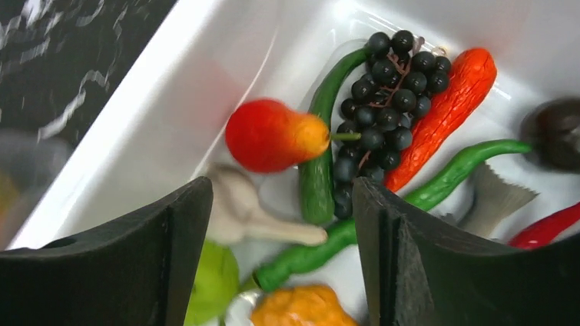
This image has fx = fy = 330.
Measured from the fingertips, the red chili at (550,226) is 8.9in away.
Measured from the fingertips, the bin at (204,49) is 2.9in away.
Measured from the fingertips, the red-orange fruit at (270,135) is 3.0in away.
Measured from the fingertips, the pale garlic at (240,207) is 4.4in away.
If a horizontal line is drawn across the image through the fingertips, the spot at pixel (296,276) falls below it.
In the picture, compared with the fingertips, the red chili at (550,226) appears lower.
